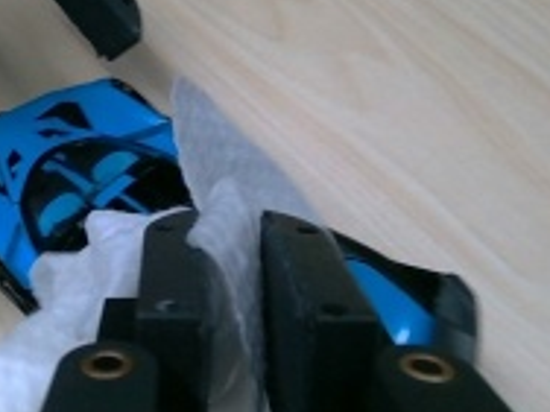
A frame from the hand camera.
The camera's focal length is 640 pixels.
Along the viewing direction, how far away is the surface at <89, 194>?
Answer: 161 mm
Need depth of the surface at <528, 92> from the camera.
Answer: 221 mm
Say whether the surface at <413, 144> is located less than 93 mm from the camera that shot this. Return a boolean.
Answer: False
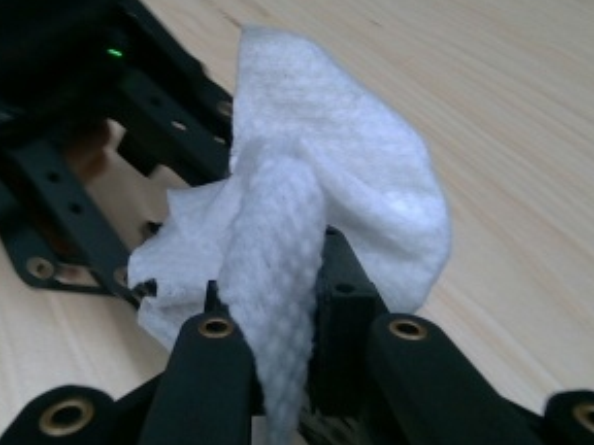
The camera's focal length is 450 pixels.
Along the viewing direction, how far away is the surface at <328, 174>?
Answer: 95 mm
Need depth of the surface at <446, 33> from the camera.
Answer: 320 mm
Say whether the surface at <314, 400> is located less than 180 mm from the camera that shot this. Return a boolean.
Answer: True
